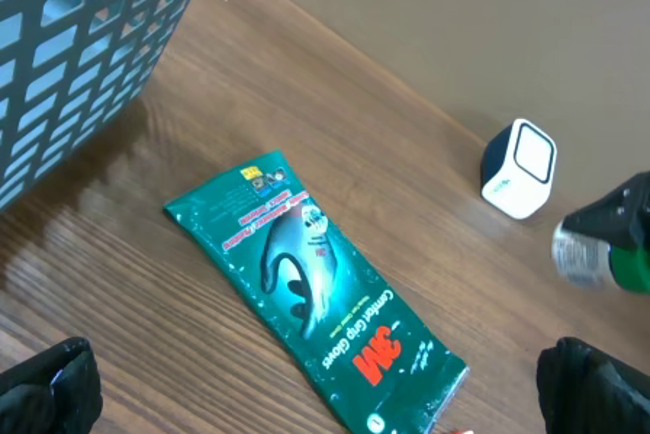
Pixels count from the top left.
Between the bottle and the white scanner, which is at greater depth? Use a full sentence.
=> Between the bottle and the white scanner, the one lying at greater depth is the white scanner.
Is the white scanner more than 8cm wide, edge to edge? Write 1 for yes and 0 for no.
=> 1
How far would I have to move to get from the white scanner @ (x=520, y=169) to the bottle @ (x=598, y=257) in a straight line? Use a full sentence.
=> The estimated distance from the bottle to the white scanner is 28.8cm.
